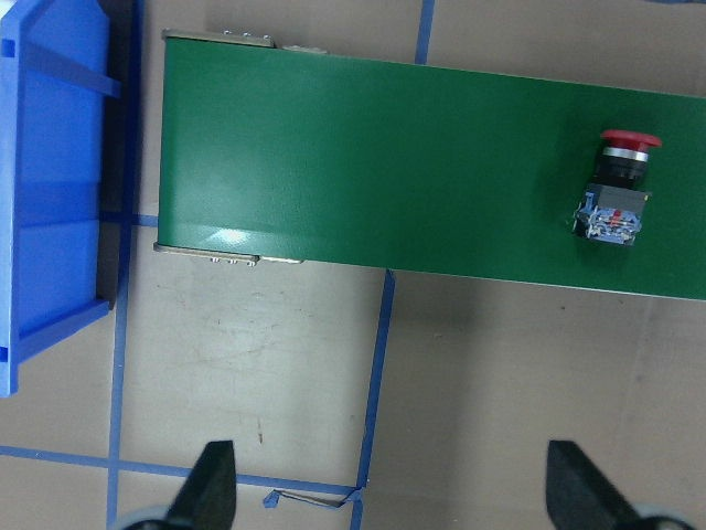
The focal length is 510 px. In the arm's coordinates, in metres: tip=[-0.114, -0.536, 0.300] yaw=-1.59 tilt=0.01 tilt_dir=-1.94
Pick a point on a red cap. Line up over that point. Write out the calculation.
Red cap: pixel (631, 140)
Where the gripper would land: (369, 291)
Error right in the image ≈ 0.185 m
Error up in the image ≈ 0.120 m
Image right, in the arm's axes = (cos(yaw), sin(yaw)) = (cos(-1.59), sin(-1.59)) = (-0.019, -1.000)
Image up, in the arm's axes = (-sin(yaw), cos(yaw)) = (1.000, -0.019)
Move = error right × image right + error up × image up = 0.185 × (-0.019, -1.000) + 0.120 × (1.000, -0.019) = (0.116, -0.187) m
New position = tip + move = (-0.114, -0.536) + (0.116, -0.187) = (0.002, -0.723) m
Length of the move = √(0.116² + (-0.187)²) = 0.220 m
Lined up already (within 0.02 m)? 0.220 ≥ 0.02, so no
